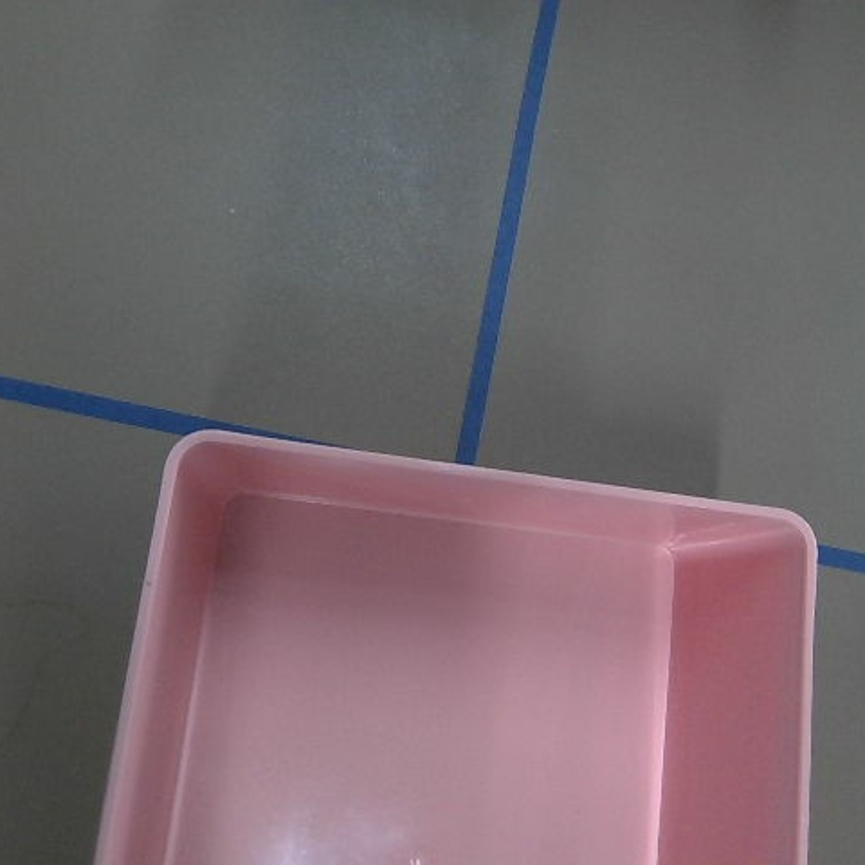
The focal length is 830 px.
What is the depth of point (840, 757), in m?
0.416
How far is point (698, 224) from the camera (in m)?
0.451
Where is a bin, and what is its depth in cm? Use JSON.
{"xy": [743, 687], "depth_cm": 34.9}
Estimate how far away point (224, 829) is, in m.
0.364
